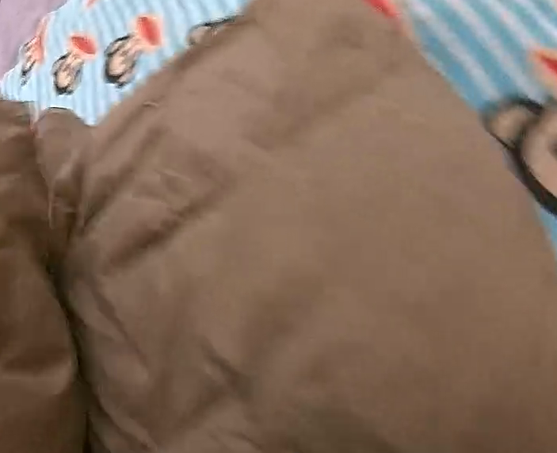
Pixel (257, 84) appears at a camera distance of 6.4 inches.
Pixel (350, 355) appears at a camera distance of 4.7 inches.
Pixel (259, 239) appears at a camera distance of 5.5 inches.
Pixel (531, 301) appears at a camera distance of 4.4 inches.
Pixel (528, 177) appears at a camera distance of 6.7 inches.
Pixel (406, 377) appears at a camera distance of 4.5 inches.
